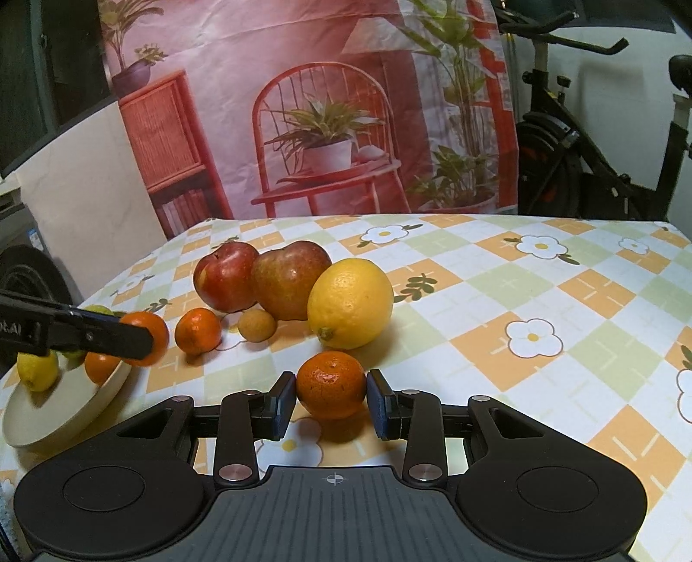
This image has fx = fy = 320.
Question: camera to pixel [512, 179] longer than camera to pixel [361, 304]? True or false?
Answer: true

Question: Quick one: depth of pixel [65, 186], in cm? Leave out the unit.
Answer: 88.3

Question: When you look at this photo, can you tell me which of the two, pixel [367, 301] or pixel [262, 548], is positioned farther away from the camera that took it?
Answer: pixel [367, 301]

